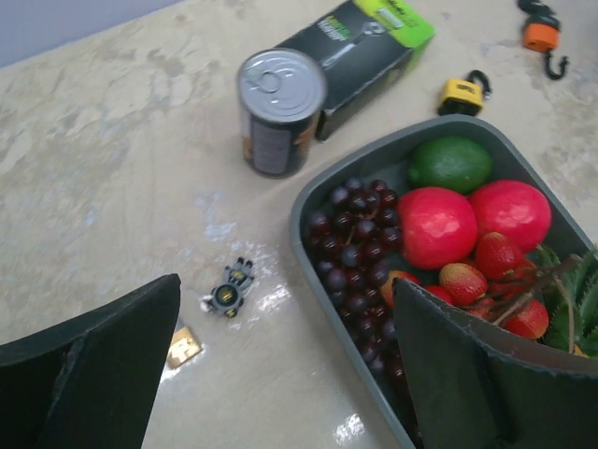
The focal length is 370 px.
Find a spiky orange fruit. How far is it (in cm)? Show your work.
Location: (465, 284)
Edges: (449, 264), (476, 298)
Size in pixels = √((476 - 449)² + (298 - 264)²) = 43 px
True size ≈ 3.6 cm
Distance from the camera = focal length × true size / size in pixels = 370 × 3.6 / 43 = 31.0 cm
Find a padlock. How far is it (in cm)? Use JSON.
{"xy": [462, 95], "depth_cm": 42.3}
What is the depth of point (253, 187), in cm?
38.7
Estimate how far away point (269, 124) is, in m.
0.30
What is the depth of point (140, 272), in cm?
34.6
